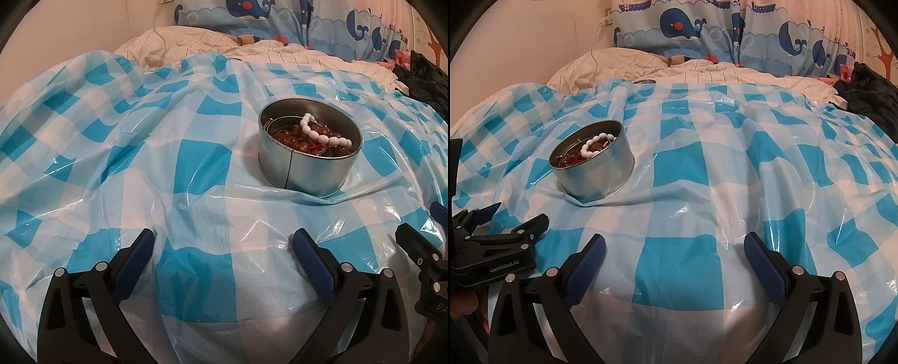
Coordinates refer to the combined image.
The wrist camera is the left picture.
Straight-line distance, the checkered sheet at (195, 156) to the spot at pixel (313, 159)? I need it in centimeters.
10.4
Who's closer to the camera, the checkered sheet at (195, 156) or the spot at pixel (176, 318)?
spot at pixel (176, 318)
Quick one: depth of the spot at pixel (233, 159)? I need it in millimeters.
164
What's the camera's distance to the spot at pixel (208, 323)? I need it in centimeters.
6.4
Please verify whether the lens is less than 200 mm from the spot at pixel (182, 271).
Yes
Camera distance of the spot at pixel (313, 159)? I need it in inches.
4.2
